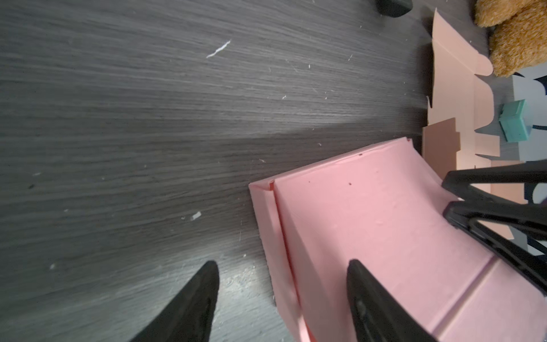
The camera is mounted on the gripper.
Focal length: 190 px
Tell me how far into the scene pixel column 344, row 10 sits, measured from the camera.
Depth: 8.2 in.
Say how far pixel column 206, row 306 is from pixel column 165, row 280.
Roughly 2.4 in.
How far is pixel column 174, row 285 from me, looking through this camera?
Depth: 5.0 in.
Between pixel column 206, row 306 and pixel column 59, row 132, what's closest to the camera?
Closer: pixel column 206, row 306
